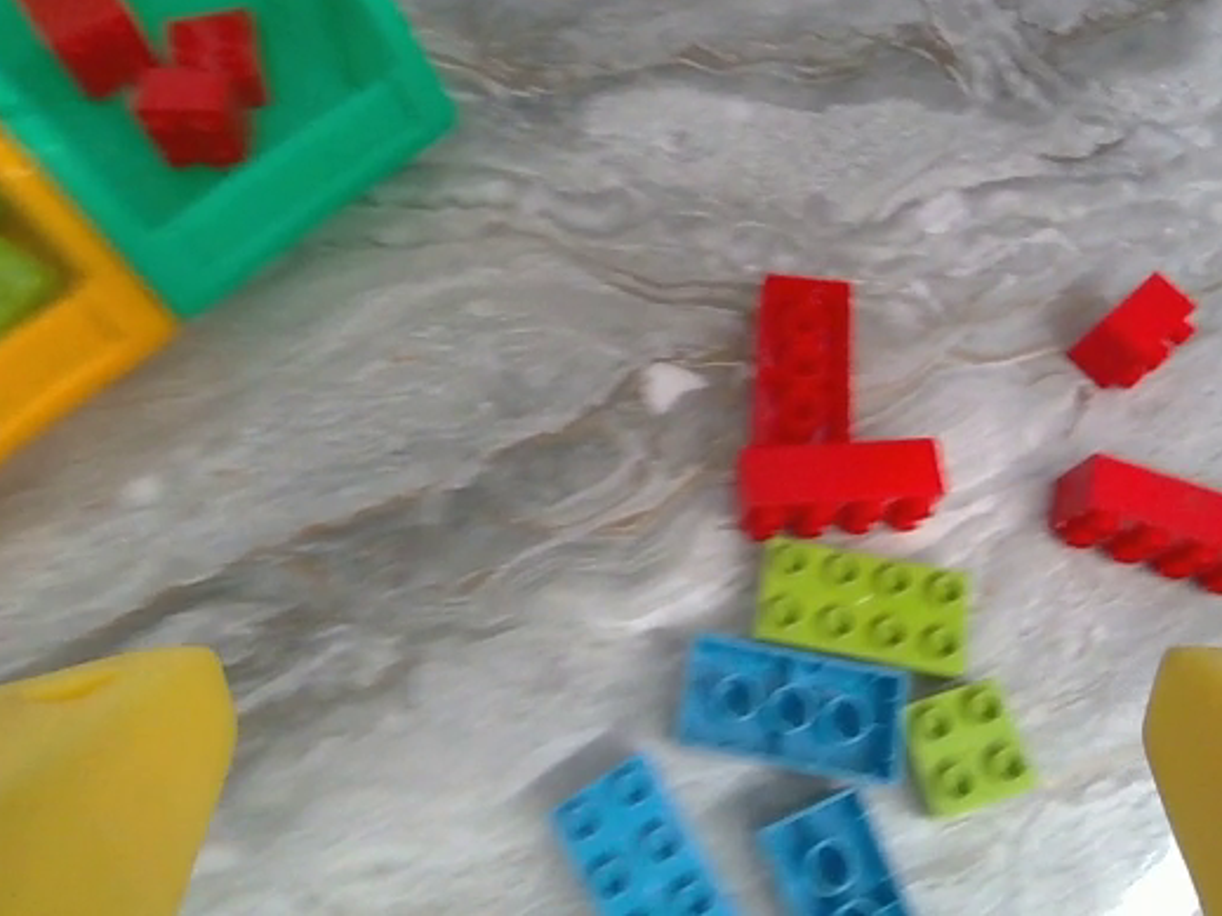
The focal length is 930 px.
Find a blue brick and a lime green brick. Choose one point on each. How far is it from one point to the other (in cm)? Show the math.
Blue brick: at (815, 714), depth ≈ 26.5 cm
Lime green brick: at (832, 599), depth ≈ 28.3 cm
Offset across the image ≈ 3.0 cm
Depth offset = 28.3 − 26.5 = 1.8 cm
Straight-line distance = √(offset across the image² + depth offset²) = √(3.0² + 1.8²) = 3.5 cm
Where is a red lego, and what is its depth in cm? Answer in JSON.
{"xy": [1114, 505], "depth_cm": 28.7}
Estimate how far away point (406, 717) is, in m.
0.279
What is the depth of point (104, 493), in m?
0.303
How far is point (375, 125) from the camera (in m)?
0.323
